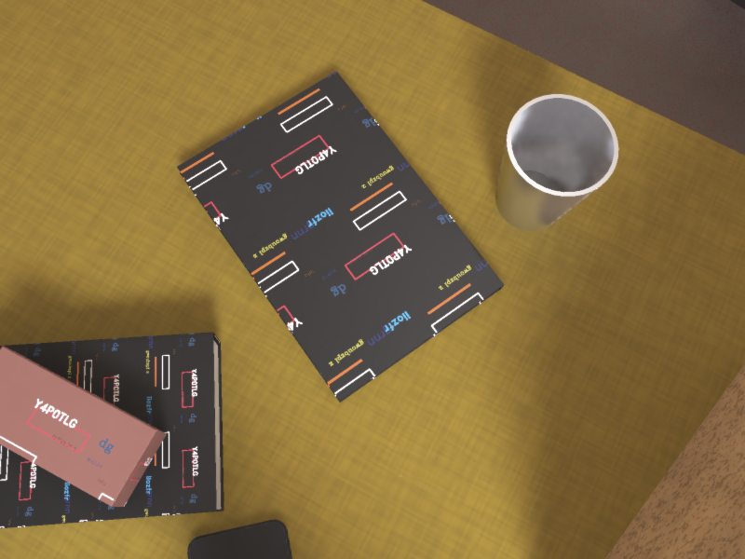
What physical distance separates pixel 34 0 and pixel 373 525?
1.668ft

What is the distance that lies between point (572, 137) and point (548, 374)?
175 millimetres

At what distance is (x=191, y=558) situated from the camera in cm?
51.5

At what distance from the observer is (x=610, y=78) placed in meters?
1.590

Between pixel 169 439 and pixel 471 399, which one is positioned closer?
pixel 169 439

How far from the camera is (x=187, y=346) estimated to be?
529 mm

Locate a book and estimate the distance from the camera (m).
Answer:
(339, 233), 0.583 m

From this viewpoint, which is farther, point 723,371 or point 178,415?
point 723,371

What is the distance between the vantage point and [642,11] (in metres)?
1.642

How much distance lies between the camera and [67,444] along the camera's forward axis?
18.80 inches

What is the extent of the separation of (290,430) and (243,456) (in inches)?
1.47

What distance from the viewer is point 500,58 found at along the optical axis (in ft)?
2.125

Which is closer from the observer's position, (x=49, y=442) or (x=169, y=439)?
(x=49, y=442)

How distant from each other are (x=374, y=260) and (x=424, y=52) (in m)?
0.194

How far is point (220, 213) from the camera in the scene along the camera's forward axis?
22.96 inches

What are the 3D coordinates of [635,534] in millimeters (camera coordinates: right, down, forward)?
(178, 172, 518)

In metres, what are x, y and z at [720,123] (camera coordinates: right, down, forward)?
(0.714, -0.320, 1.571)

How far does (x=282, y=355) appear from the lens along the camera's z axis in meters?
0.566
